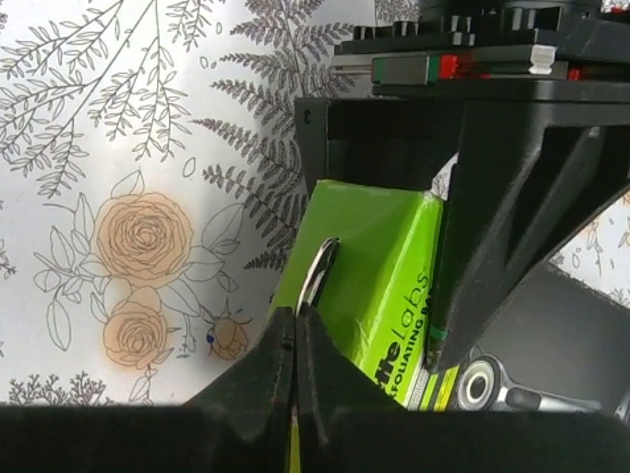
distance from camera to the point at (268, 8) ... 23.6 centimeters
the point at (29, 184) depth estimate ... 20.2 centimeters
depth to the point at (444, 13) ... 15.9 centimeters
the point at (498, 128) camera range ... 12.7 centimeters
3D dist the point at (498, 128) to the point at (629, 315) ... 13.6 centimeters
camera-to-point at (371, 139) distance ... 19.2 centimeters
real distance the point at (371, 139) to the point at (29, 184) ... 13.5 centimeters
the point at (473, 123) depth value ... 13.2 centimeters
